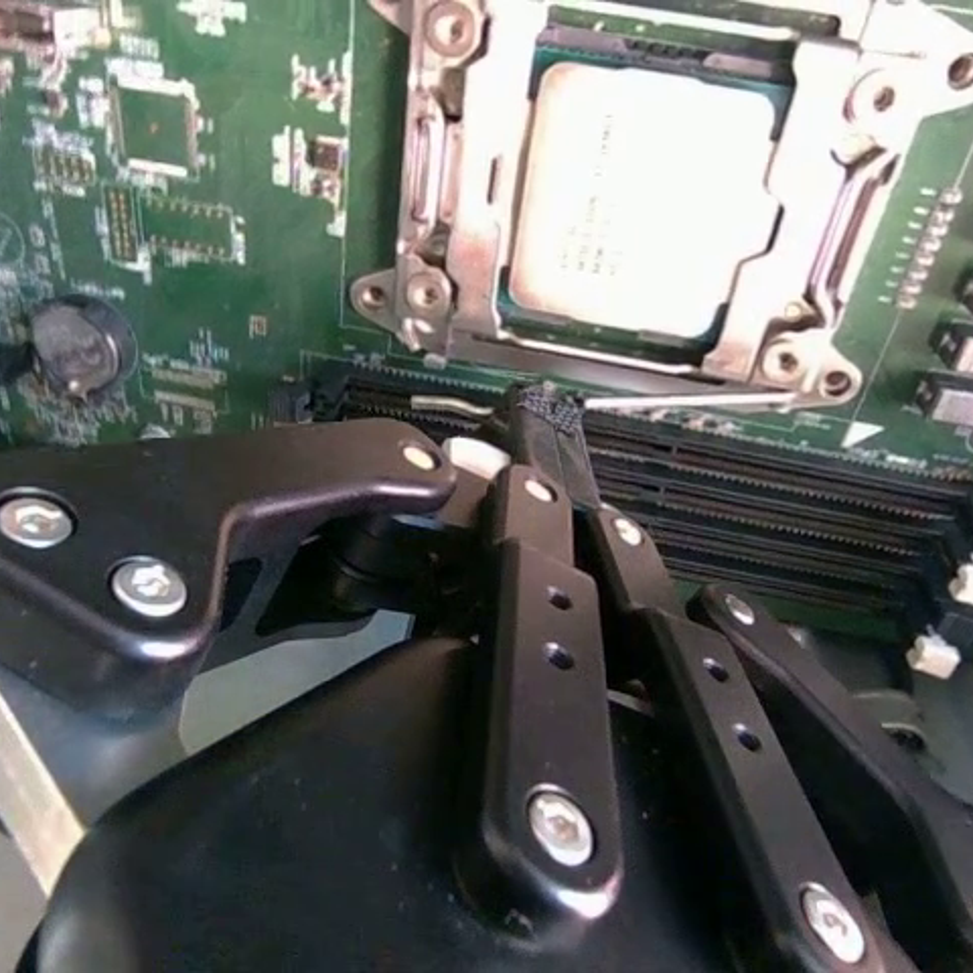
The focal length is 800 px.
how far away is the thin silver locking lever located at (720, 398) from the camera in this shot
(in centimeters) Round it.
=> 16
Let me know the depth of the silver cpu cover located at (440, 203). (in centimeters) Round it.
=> 15
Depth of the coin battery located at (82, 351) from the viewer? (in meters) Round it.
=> 0.18
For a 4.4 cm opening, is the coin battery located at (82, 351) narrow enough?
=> yes
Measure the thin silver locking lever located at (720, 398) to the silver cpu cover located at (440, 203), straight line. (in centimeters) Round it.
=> 7
